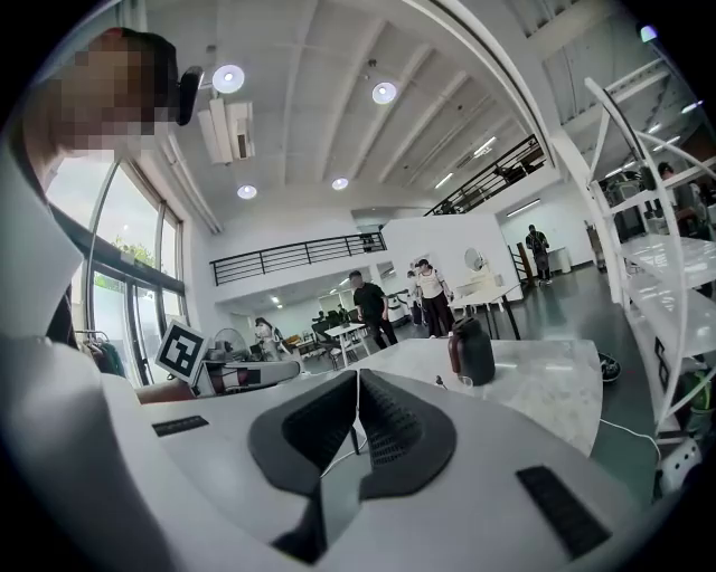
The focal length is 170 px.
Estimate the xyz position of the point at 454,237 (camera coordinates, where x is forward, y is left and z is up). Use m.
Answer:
(3.862, -2.411, 1.236)

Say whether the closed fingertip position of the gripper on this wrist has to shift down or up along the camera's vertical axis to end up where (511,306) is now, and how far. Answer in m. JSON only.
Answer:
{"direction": "down", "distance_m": 0.404}

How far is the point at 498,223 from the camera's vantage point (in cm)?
289.6

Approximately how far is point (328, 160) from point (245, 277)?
476.7 cm

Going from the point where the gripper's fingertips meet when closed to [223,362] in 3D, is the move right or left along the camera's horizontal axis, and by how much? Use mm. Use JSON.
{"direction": "left", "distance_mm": 158}

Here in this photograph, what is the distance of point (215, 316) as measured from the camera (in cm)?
377.5

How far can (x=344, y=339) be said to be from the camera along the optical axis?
9.295 feet

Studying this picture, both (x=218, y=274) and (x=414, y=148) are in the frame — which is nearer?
(x=218, y=274)

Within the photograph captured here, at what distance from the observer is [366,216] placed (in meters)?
6.914

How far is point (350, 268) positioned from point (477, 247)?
3.846 meters

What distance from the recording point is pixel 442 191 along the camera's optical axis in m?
7.779

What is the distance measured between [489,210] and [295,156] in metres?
6.147

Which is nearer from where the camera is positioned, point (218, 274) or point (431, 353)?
point (431, 353)

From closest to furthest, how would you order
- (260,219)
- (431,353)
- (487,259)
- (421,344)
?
(431,353)
(421,344)
(487,259)
(260,219)

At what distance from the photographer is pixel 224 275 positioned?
14.186ft

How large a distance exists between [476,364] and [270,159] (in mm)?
6255

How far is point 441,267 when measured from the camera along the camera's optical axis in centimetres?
438.7

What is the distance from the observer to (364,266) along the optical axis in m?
5.973

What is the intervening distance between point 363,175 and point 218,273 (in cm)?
655.6

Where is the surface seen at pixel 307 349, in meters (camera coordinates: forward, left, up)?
(5.210, 1.714, -2.069)

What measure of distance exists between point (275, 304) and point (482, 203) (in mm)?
7880

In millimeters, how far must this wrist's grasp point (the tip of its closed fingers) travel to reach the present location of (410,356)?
960

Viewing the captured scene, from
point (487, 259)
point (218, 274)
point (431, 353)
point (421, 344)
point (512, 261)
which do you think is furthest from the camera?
point (218, 274)

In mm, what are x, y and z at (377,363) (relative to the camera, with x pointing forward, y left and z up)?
(1006, -114, -490)

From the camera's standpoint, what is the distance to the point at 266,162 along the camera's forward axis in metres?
4.103

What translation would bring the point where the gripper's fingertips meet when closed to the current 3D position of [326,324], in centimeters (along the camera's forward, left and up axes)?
(459.8, 94.5, -104.9)

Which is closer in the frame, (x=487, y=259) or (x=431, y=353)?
(x=431, y=353)
